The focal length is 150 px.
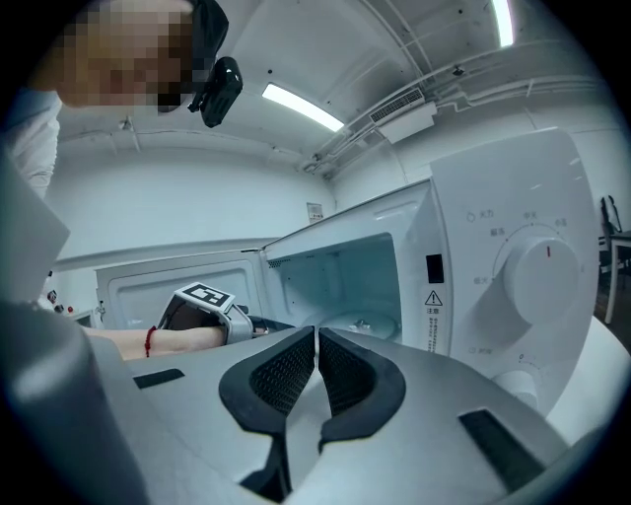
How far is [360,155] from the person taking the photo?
9.111 ft

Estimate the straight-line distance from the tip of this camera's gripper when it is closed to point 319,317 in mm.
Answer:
315

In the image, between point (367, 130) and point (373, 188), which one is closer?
point (367, 130)

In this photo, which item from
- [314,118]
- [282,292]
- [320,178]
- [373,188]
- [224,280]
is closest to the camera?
[224,280]

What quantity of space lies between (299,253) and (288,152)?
2.893 metres

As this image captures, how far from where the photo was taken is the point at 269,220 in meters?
2.457

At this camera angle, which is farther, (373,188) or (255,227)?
(373,188)

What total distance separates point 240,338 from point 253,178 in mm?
2796

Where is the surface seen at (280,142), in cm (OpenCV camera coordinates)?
(-66.4, -201.9, 227.6)

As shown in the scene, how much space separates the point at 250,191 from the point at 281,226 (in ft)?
2.597

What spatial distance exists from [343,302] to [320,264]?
14.7 centimetres

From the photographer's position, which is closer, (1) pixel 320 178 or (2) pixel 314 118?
(2) pixel 314 118

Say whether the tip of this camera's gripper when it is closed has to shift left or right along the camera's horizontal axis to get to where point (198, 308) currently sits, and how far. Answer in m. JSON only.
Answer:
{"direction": "left", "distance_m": 0.127}

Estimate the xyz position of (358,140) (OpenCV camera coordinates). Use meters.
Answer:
(0.775, -2.164, 2.374)

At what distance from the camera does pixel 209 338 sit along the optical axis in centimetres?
11.9

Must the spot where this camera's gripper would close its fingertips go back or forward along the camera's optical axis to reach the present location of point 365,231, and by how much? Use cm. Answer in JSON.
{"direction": "forward", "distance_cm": 2.8}

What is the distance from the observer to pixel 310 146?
2619 mm

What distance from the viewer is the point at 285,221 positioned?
2659mm

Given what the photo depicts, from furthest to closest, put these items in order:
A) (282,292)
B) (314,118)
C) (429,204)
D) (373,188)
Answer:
(373,188)
(314,118)
(282,292)
(429,204)

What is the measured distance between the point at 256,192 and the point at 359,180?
2122mm

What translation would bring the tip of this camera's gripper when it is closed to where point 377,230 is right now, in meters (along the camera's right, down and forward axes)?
(0.059, -0.075, 0.019)

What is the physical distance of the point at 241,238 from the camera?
2.126 meters

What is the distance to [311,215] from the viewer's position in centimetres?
306.0

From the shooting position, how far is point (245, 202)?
7.255ft

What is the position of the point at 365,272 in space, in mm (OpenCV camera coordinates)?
(146, 55, 442)

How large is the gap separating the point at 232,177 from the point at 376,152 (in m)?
2.759

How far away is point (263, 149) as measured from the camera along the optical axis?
2233 millimetres
